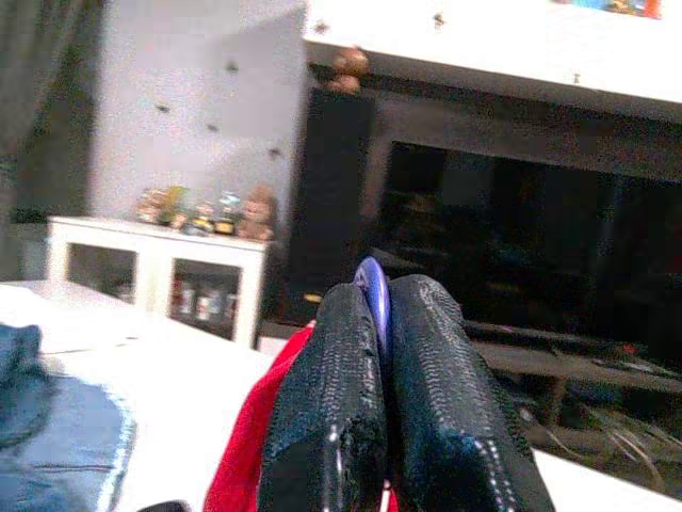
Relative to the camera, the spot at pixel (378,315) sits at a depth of 79 mm.
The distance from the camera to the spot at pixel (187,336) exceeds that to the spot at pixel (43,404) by 368 mm.
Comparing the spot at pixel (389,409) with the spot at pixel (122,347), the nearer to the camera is the spot at pixel (389,409).
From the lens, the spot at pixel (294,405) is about 61 mm away.
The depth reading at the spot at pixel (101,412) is 604 mm.
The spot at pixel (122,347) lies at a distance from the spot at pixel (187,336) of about 141 mm.
